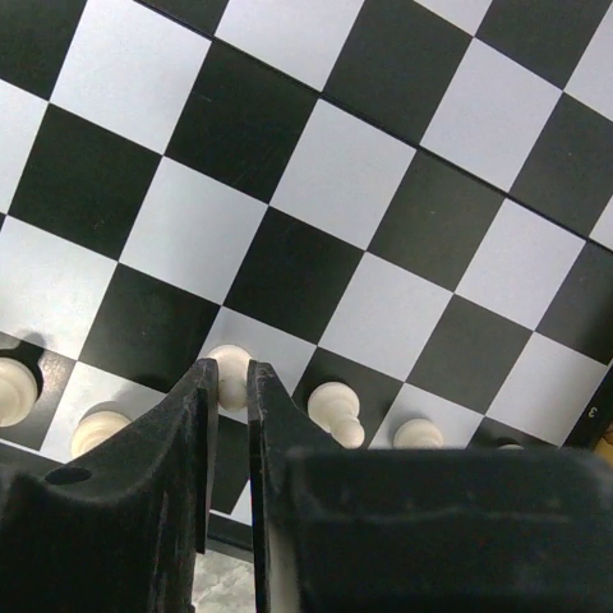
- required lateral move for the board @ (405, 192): right
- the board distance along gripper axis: 4.5 cm
